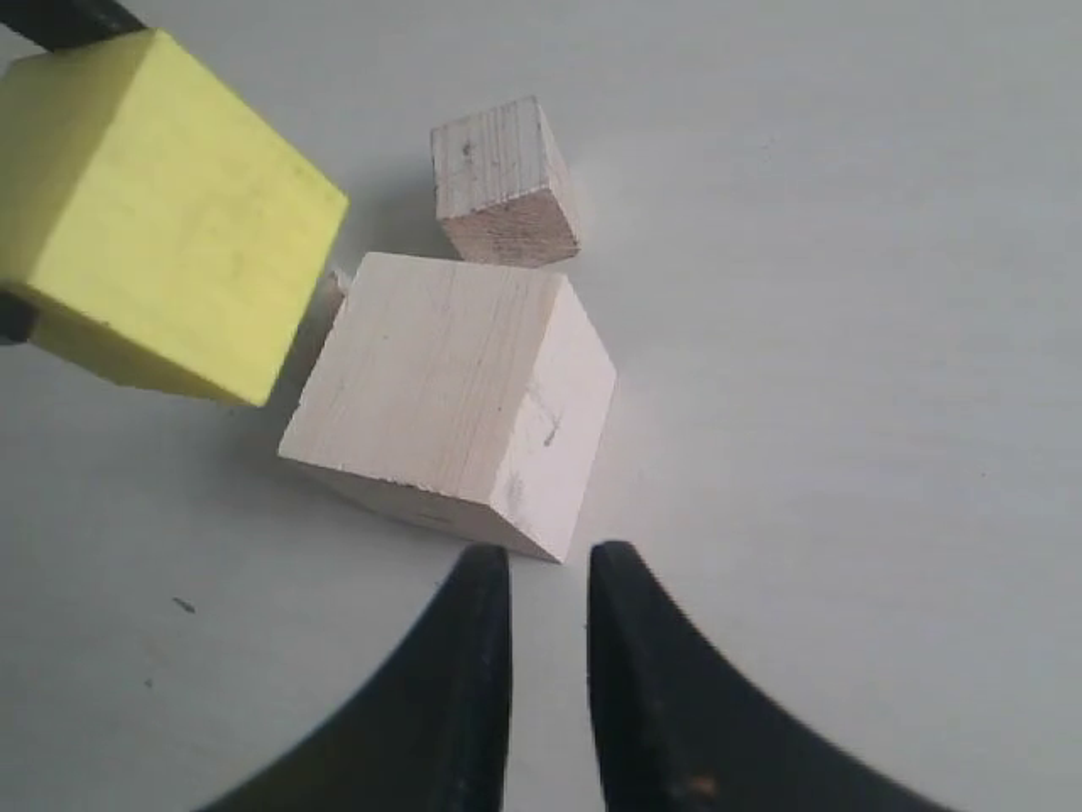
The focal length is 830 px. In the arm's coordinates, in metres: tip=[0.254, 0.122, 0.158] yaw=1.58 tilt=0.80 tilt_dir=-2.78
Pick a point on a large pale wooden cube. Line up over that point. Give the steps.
Large pale wooden cube: at (452, 410)
Going straight down, the gripper lands at: (712, 669)
Error right in the image ≈ -0.067 m
Error up in the image ≈ 0.073 m
Image right, in the arm's axes = (cos(yaw), sin(yaw)) = (cos(1.58), sin(1.58)) = (-0.009, 1.000)
Image up, in the arm's axes = (-sin(yaw), cos(yaw)) = (-1.000, -0.009)
Move = error right · image right + error up · image up = -0.067 · (-0.009, 1.000) + 0.073 · (-1.000, -0.009) = (-0.072, -0.068) m
Goal = tip + move = (0.254, 0.122) + (-0.072, -0.068) = (0.182, 0.054) m
Distance to move = √((-0.072)² + (-0.068)²) = 0.099 m
Lined up already (within 0.02 m)? 0.099 ≥ 0.02, so no
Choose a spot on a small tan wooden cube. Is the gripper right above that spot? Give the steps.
Small tan wooden cube: at (504, 195)
Going straight down, the gripper lands at: (712, 669)
Error right in the image ≈ -0.065 m
Error up in the image ≈ 0.176 m
Image right, in the arm's axes = (cos(yaw), sin(yaw)) = (cos(1.58), sin(1.58)) = (-0.009, 1.000)
Image up, in the arm's axes = (-sin(yaw), cos(yaw)) = (-1.000, -0.009)
Move = error right · image right + error up · image up = -0.065 · (-0.009, 1.000) + 0.176 · (-1.000, -0.009) = (-0.175, -0.067) m
Goal = tip + move = (0.254, 0.122) + (-0.175, -0.067) = (0.079, 0.055) m
Distance to move = √((-0.175)² + (-0.067)²) = 0.187 m
Lined up (within 0.02 m)? 0.187 ≥ 0.02, so no
